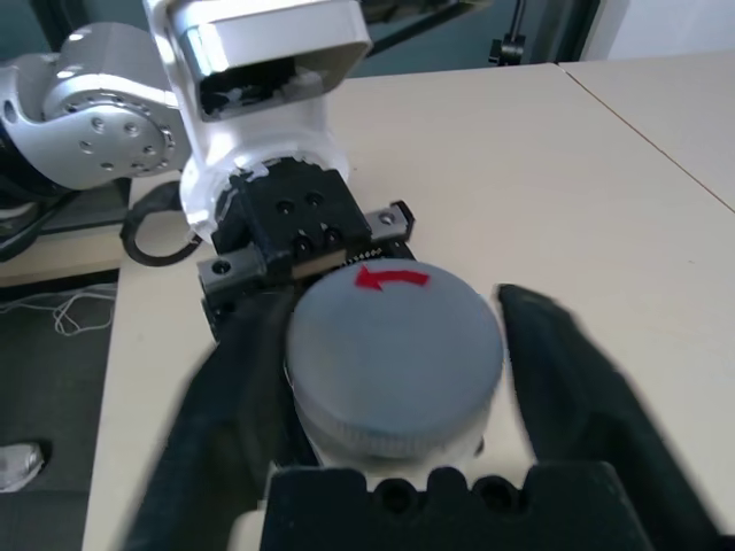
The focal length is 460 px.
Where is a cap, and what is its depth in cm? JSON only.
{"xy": [394, 344], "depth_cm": 10.7}
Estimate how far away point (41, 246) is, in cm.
108.5
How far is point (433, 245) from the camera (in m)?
0.432
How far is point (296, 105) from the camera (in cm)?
17.4
